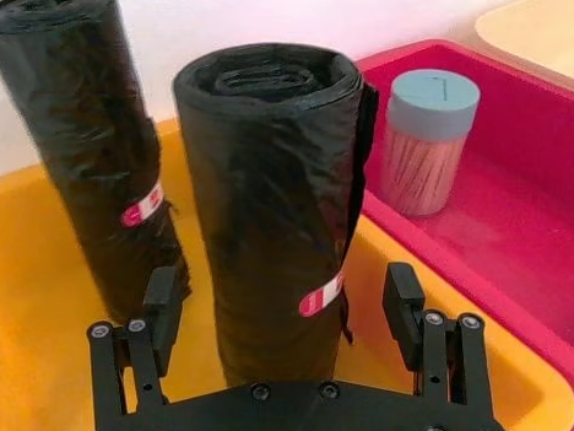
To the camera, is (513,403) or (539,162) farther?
(539,162)

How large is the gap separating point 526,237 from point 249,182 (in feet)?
0.803

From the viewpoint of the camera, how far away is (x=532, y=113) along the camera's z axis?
12.58 inches

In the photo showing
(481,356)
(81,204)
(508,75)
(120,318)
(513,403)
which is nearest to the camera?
(481,356)

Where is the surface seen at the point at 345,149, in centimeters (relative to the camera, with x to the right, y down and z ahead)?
(1.5, -1.7, 12.5)

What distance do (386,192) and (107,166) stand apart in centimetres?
18.9

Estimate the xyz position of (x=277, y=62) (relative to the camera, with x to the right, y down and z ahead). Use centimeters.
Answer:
(-0.3, -4.2, 13.5)

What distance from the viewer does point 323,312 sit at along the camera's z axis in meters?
0.165

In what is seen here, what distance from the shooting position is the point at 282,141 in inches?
4.55

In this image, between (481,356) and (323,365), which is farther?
(323,365)

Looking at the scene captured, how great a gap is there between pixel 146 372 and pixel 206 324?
0.437 ft

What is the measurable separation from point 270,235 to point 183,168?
0.570 ft

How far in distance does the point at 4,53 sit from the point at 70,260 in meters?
0.153

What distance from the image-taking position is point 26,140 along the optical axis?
0.821 ft

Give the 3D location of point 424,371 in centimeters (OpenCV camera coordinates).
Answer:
(3.9, 4.4, 13.6)

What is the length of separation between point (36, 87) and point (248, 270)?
3.85 inches

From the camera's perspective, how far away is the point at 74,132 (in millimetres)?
176

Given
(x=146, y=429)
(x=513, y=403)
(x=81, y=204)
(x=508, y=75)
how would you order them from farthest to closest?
1. (x=508, y=75)
2. (x=81, y=204)
3. (x=513, y=403)
4. (x=146, y=429)

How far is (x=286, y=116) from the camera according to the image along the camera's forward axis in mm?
112

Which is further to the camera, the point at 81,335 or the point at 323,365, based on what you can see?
the point at 81,335

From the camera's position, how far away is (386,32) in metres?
0.355

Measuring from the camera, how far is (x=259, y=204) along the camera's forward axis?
127mm

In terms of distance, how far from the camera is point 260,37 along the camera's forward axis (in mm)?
294
